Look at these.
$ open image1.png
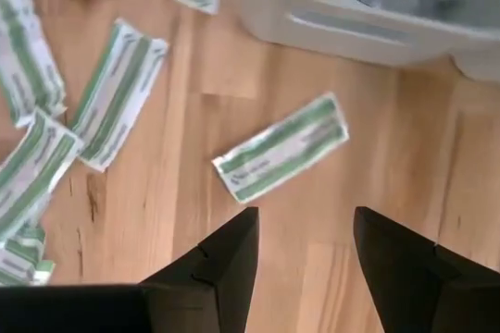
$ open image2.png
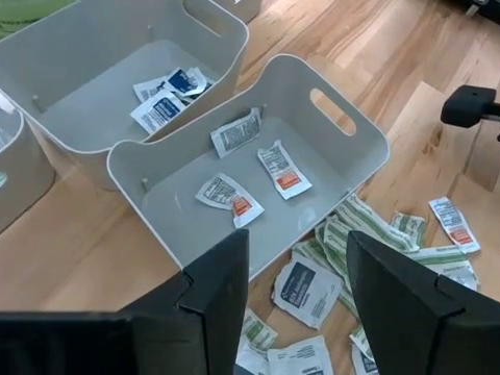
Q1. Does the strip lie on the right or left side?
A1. right

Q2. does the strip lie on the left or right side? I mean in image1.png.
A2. left

